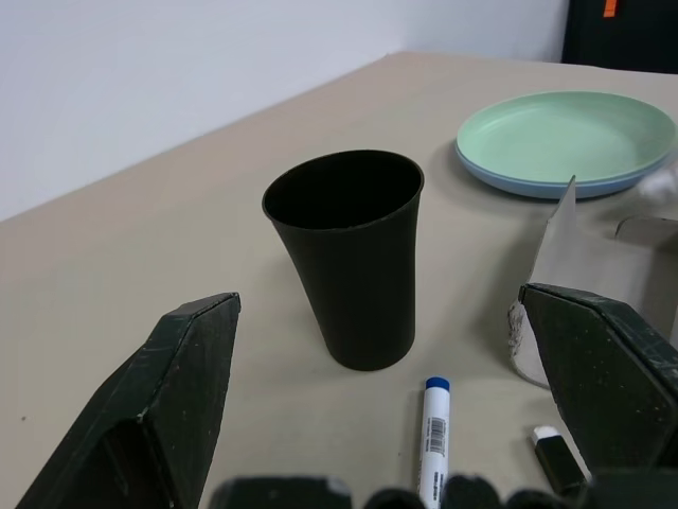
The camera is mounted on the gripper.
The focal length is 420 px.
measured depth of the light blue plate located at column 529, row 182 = 33.7 cm
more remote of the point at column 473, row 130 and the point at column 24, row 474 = the point at column 473, row 130
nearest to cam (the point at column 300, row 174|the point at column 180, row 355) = the point at column 180, row 355
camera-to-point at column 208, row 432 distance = 7.8 cm
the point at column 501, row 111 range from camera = 44.8 cm
